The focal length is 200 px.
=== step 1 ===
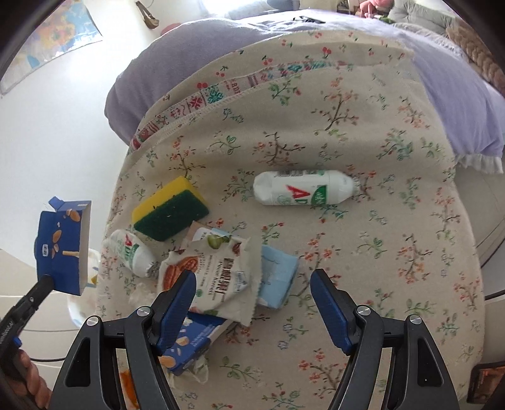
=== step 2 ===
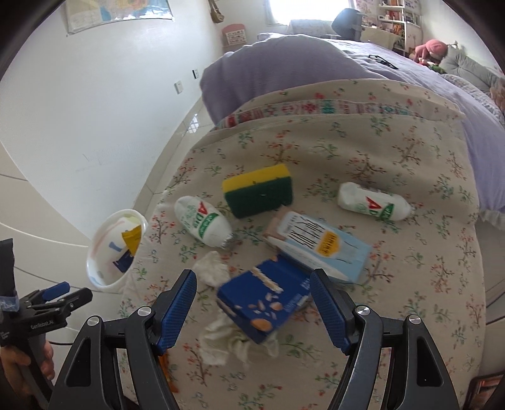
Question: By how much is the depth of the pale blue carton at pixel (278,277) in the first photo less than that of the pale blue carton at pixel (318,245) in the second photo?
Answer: 4.3 cm

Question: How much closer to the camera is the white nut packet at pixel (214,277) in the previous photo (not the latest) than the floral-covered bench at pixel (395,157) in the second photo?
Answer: 5.1 cm

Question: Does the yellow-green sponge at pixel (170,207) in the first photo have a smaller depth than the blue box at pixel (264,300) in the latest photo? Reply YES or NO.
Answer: NO

